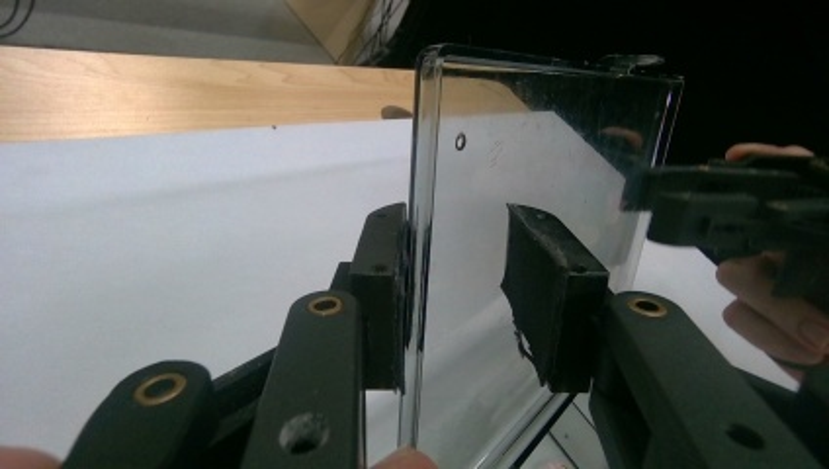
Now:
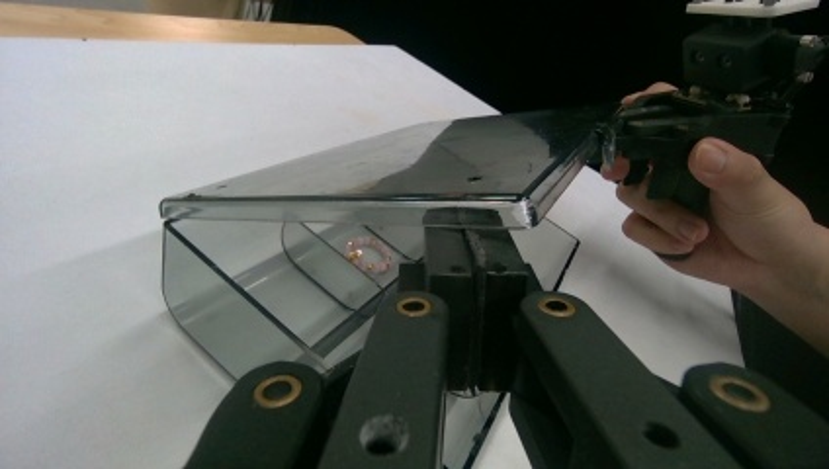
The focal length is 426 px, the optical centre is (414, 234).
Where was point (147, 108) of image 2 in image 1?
[331, 232]
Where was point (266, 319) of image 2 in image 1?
out of view
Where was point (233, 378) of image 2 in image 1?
out of view
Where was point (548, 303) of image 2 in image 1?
on the gripper
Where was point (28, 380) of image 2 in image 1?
out of view
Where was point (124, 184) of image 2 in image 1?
hidden
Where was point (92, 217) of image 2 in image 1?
hidden
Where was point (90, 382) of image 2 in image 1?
out of view
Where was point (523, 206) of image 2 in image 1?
moved
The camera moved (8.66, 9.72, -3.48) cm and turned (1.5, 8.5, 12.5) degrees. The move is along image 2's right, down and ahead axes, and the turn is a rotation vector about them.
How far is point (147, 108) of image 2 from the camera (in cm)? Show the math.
In image 1: (331, 232)
Lens distortion: small
Corrected for the turn = (331, 232) rotated by (-1.5, -8.5, -12.5) degrees = (266, 269)
Parallax in y = 269 - 108 = 161 px
Pixels from centre = 269 - 234 = 35 px
Depth = (focal length * move down - pixels from centre * move ahead) / parallax = (426 * 9.72 - 35 * (-3.48)) / 161 = (4140.72 - (-121.8)) / 161 = 4262.52 / 161 = 26.5 cm
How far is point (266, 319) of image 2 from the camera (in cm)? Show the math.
In image 1: out of view, so can't triangulate
Depth by eye ~ 12.8 cm
